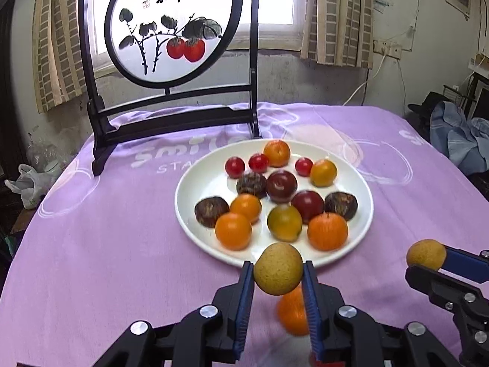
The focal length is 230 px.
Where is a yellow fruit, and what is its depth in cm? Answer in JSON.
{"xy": [277, 269], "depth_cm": 10.7}
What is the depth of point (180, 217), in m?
0.240
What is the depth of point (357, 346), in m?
0.061
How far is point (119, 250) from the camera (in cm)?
23.9
